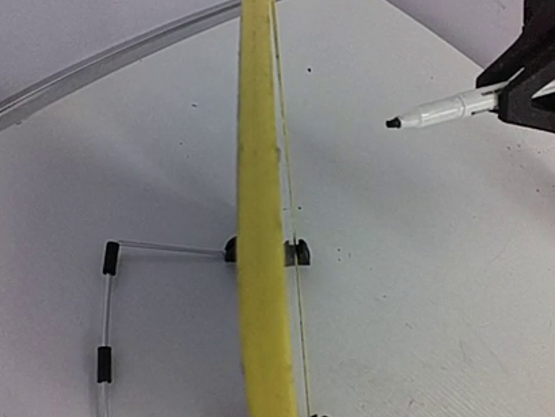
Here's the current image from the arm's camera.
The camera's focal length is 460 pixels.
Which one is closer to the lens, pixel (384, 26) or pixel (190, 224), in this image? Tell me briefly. Pixel (190, 224), I think.
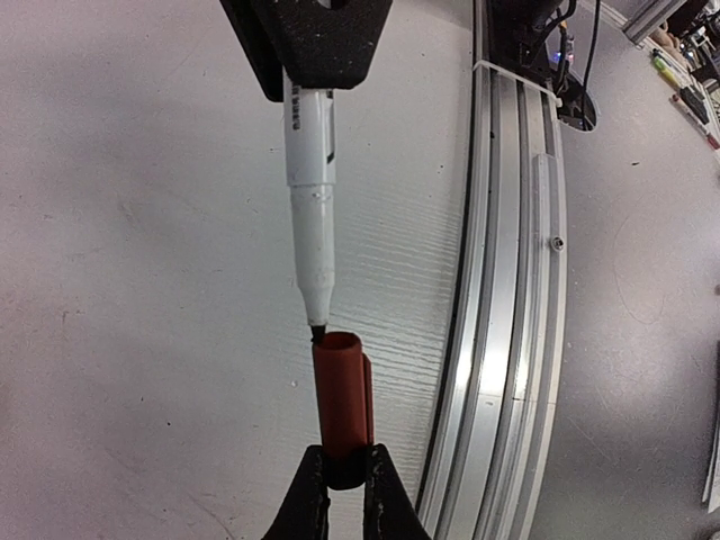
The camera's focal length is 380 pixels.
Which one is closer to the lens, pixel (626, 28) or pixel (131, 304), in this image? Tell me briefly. Pixel (131, 304), I think.
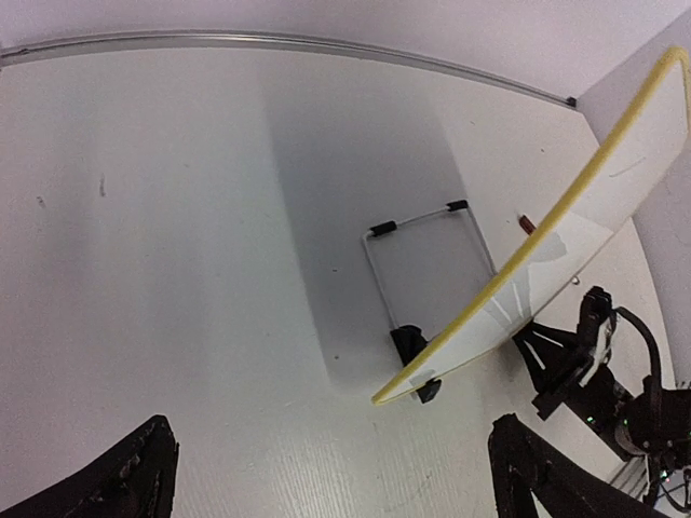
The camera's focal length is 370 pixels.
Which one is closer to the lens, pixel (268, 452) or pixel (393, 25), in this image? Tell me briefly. Pixel (268, 452), I think.
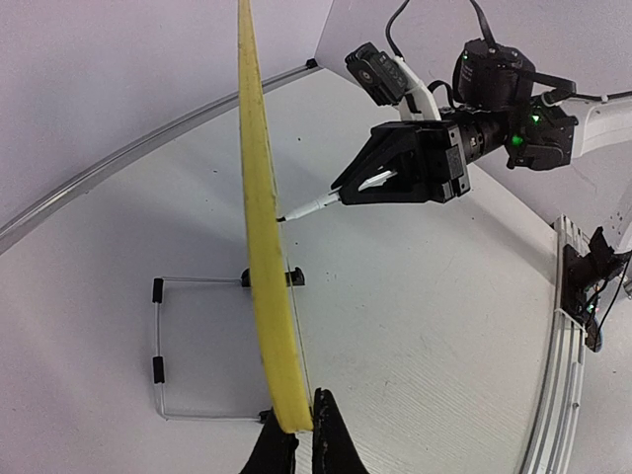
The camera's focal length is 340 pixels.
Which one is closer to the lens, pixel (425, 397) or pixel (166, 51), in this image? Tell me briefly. Pixel (425, 397), I think.
